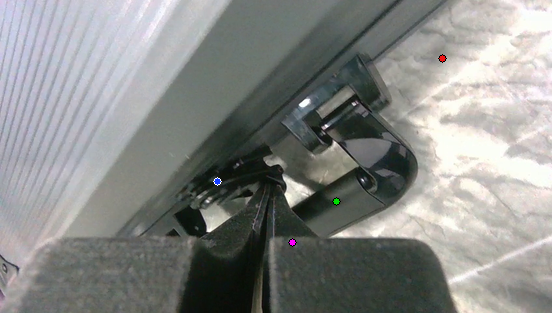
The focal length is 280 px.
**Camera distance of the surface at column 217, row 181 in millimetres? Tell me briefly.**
126 mm or so.

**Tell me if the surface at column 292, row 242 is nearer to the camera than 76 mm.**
Yes

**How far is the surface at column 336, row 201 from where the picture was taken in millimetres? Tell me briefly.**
Approximately 135 mm.

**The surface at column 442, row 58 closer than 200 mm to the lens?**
Yes

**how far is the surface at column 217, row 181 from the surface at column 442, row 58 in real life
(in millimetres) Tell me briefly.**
Around 111 mm.

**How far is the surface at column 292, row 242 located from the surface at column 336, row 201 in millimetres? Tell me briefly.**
Close to 105 mm.

